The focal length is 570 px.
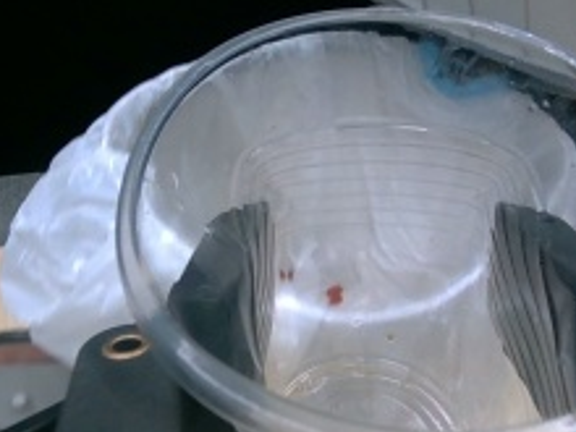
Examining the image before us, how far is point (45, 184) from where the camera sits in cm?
24.7

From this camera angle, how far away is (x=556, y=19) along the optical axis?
0.792 ft

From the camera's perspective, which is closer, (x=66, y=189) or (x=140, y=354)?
(x=140, y=354)

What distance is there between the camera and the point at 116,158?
234 millimetres

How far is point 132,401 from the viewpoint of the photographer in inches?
2.57

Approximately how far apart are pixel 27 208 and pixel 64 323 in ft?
0.189

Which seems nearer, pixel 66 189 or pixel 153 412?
pixel 153 412

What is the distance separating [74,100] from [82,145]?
914 mm

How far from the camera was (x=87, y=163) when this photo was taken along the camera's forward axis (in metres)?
0.239

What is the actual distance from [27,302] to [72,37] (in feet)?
2.891

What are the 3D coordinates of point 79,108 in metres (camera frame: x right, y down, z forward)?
(-0.393, -0.205, 1.111)

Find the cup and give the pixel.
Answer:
(404,197)

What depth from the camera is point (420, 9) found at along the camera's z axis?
1.038 ft

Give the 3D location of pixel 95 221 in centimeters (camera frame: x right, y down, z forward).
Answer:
(-7.4, 0.2, 22.6)

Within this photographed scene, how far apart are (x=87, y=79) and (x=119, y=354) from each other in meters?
1.088

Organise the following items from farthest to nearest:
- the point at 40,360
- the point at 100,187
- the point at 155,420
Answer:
the point at 40,360 > the point at 100,187 > the point at 155,420

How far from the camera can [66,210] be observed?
0.233 meters

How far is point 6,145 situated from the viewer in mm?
1135
